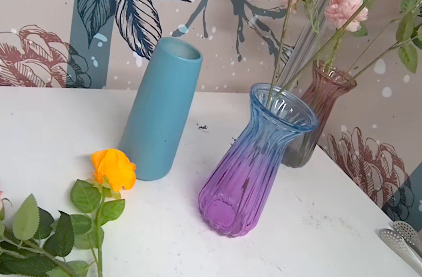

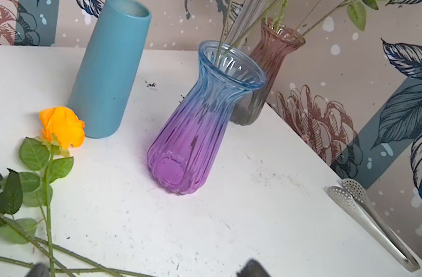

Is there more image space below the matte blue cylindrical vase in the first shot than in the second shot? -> No.
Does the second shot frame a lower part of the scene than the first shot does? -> Yes.
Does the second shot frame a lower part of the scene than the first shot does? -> Yes.
